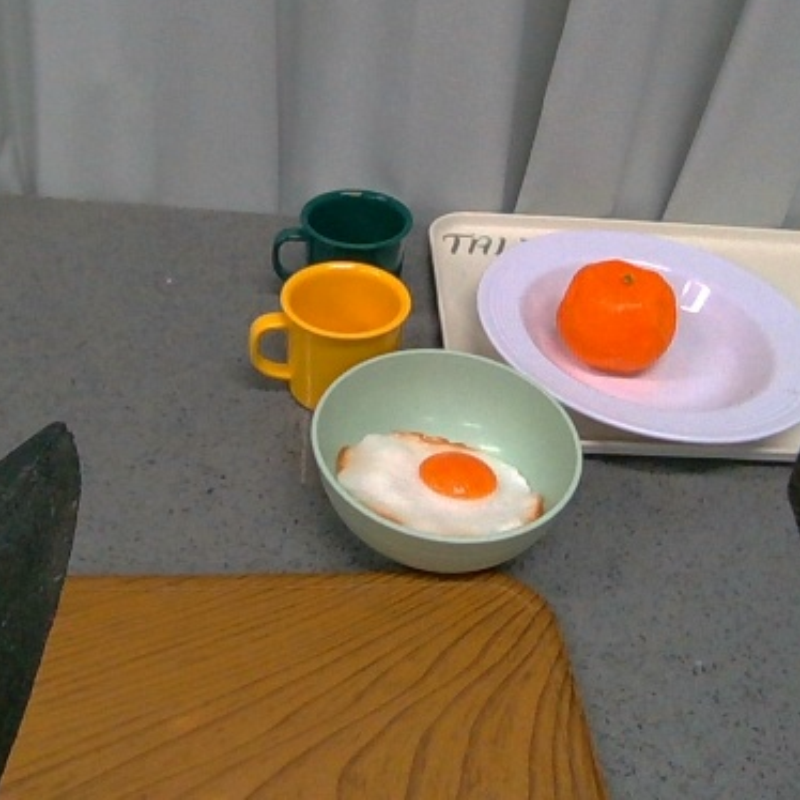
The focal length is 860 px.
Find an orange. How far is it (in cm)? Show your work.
Location: (619, 309)
Endpoints: (563, 299), (673, 335)
Span in the image = sqrt((673 - 563)**2 + (335 - 299)**2) = 116 px
Actual span ~ 7.1 cm
Depth = focal length * actual span / span in the image = 860 * 7.1 / 116 = 52.6 cm
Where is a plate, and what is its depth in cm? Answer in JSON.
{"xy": [743, 373], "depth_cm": 56.0}
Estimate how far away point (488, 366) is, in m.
0.473
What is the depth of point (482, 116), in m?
0.662
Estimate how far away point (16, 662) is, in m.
0.084
